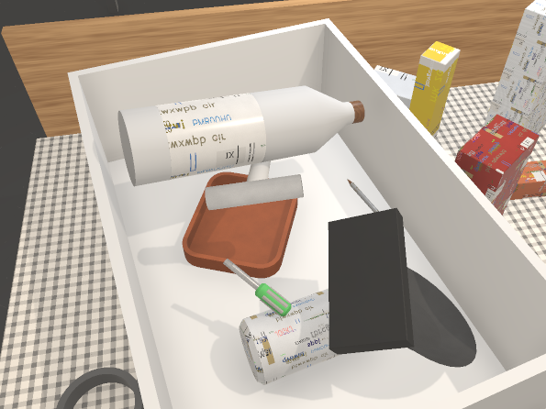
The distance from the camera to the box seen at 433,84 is 73.6 cm.
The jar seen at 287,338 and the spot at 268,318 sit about 3.2 cm from each other.
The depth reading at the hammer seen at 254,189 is 60.3 cm.
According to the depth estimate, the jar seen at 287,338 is 58.0 cm from the camera.
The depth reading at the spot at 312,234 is 76.6 cm.
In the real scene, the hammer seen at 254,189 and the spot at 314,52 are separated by 35.8 cm, point to point.
